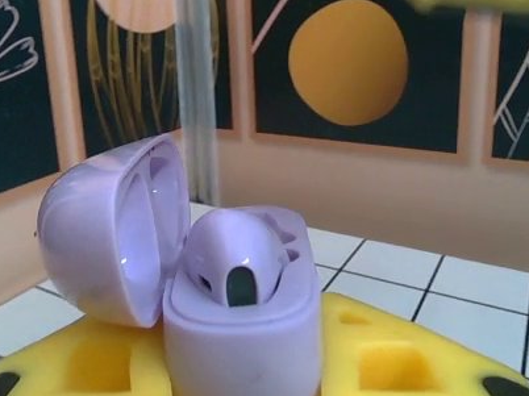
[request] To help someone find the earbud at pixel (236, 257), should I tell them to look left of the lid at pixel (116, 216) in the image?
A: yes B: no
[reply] B: no
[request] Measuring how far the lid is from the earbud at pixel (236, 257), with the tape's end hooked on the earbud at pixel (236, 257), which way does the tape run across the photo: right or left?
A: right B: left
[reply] B: left
